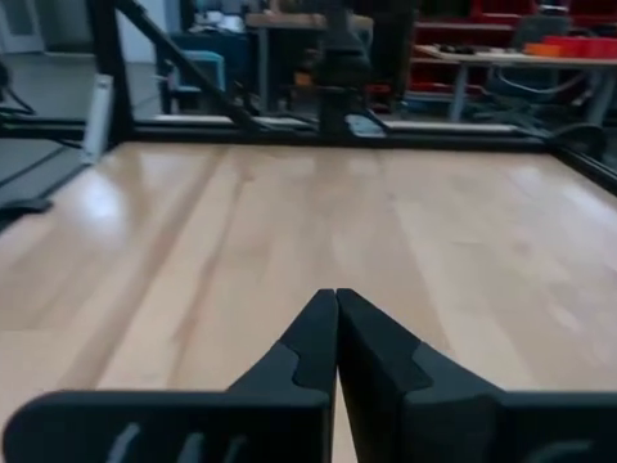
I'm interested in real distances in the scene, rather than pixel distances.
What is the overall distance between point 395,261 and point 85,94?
177.72 inches

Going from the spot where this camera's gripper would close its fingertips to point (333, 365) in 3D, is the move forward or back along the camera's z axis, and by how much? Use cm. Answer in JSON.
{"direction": "back", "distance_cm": 4.3}

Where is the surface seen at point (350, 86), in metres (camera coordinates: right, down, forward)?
(0.064, -0.225, 0.655)

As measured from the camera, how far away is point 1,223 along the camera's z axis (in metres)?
0.426

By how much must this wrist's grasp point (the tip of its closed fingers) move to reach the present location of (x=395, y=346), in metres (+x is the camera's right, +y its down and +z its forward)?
(0.009, 0.000, -0.036)

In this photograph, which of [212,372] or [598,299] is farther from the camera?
[598,299]

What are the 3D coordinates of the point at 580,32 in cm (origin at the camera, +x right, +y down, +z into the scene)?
(202.2, -147.9, 318.7)

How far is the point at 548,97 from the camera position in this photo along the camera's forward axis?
3324 mm

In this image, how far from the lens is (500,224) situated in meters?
0.470

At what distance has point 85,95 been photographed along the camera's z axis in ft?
13.082

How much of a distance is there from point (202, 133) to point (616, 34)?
3453 millimetres

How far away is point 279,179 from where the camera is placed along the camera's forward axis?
0.560 m

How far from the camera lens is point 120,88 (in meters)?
0.652

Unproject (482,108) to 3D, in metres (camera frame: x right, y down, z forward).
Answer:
(1.459, -1.030, 3.570)

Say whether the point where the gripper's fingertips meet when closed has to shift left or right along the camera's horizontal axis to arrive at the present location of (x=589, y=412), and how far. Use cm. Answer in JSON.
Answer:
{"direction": "right", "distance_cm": 1.8}

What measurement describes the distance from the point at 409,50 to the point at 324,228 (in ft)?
11.341

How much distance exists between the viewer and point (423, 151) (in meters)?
0.692

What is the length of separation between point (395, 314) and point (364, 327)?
0.841 feet

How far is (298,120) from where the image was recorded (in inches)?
29.54

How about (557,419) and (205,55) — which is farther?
(205,55)

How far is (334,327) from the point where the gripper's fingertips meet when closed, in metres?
0.028

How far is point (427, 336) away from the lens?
1.007ft

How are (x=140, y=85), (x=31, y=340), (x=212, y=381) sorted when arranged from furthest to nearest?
1. (x=140, y=85)
2. (x=31, y=340)
3. (x=212, y=381)

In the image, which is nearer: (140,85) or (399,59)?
(140,85)

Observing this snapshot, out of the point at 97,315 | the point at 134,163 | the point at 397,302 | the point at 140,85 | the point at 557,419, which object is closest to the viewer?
the point at 557,419

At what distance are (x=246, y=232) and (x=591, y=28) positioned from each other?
380.9 cm

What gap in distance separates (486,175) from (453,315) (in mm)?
338
